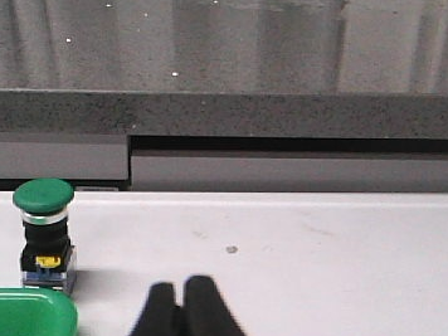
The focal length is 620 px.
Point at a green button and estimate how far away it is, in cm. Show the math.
Location: (42, 196)
Endpoints: (13, 196), (72, 196)
Apparent size = 72 - 13 = 59 px
Actual size: about 3.7 cm
Depth = focal length * actual size / apparent size = 620 * 3.7 / 59 = 38.9 cm
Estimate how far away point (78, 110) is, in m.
0.521
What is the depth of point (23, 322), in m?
0.383
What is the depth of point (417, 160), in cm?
55.8
